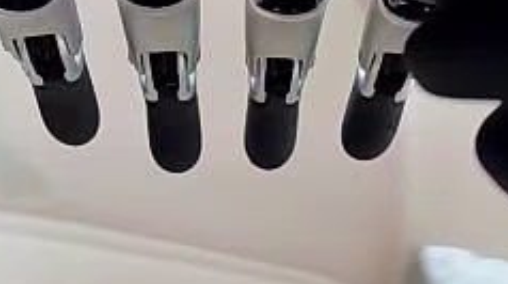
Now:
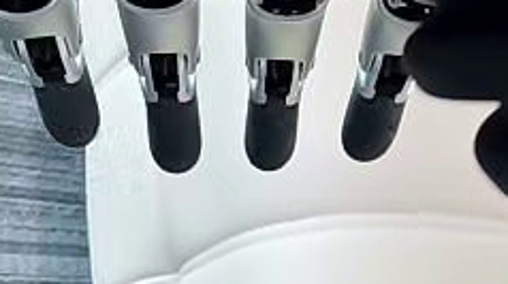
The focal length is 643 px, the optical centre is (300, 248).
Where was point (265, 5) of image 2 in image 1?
on the gripper
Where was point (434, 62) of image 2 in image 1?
on the gripper
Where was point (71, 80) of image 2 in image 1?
on the gripper
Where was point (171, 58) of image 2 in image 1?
on the gripper
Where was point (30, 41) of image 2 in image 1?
on the gripper
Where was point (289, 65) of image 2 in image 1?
on the gripper
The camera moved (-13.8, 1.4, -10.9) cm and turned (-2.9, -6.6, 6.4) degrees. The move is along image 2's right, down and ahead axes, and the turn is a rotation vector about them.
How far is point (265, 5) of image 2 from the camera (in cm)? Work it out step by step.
Match in image 1: it moves with the camera, so can't triangulate
Depth by eye ≈ 13.5 cm
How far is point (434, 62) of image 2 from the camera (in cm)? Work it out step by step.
Match in image 1: it moves with the camera, so can't triangulate
Depth by eye ≈ 6.2 cm
